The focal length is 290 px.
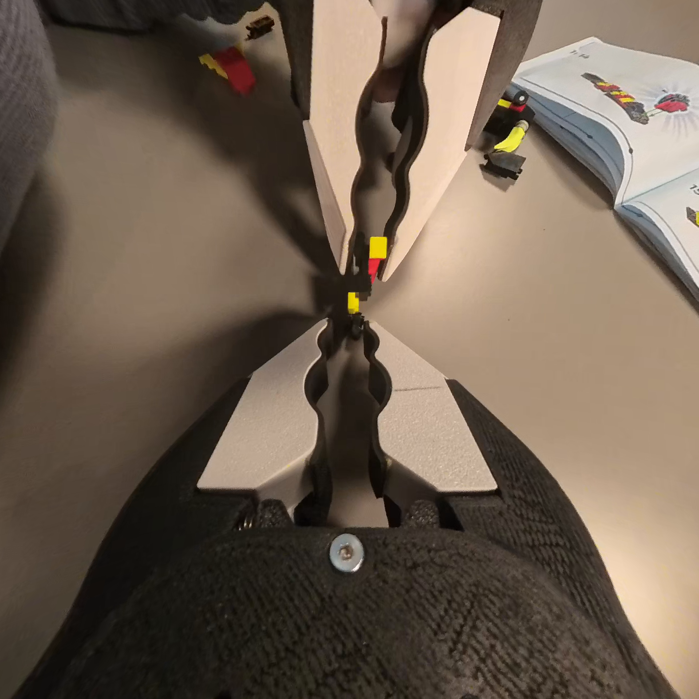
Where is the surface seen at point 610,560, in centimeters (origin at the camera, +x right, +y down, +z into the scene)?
(11.4, 9.2, 12.8)

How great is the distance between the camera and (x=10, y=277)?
15.7cm

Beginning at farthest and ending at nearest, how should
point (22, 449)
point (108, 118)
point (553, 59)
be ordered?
point (553, 59)
point (108, 118)
point (22, 449)

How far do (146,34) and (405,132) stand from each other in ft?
0.733

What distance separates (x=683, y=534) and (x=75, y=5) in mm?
466

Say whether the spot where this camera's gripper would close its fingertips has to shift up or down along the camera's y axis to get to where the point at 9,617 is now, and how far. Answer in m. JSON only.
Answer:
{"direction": "down", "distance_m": 0.119}

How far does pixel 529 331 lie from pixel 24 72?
0.799 ft

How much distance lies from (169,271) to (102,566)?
0.147m

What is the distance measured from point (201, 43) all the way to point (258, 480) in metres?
0.307

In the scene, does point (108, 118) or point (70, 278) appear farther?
point (108, 118)

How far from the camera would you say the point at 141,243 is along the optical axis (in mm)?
166

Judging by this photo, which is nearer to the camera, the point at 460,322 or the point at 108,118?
the point at 460,322

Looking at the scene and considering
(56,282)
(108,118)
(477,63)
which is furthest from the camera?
(108,118)

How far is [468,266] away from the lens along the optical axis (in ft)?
0.554

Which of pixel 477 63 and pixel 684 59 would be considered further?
pixel 684 59

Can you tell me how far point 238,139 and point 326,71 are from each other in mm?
109

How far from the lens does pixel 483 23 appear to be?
4.15 inches

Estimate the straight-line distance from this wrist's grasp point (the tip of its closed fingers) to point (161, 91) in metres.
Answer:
0.211

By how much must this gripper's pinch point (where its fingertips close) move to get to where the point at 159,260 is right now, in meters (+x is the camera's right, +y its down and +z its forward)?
(-0.106, -0.036, 0.010)

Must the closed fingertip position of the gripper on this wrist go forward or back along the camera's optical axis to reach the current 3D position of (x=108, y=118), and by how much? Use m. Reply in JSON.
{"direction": "forward", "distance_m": 0.038}

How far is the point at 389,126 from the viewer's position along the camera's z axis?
19.8 centimetres

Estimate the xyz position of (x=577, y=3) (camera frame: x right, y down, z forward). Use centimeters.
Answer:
(18.8, -28.5, 24.2)

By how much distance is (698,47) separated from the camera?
231 millimetres

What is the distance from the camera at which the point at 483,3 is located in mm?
104

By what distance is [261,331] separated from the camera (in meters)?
0.154

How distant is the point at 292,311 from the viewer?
157 millimetres

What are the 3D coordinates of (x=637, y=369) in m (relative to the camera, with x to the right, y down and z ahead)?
(0.151, 0.011, 0.154)
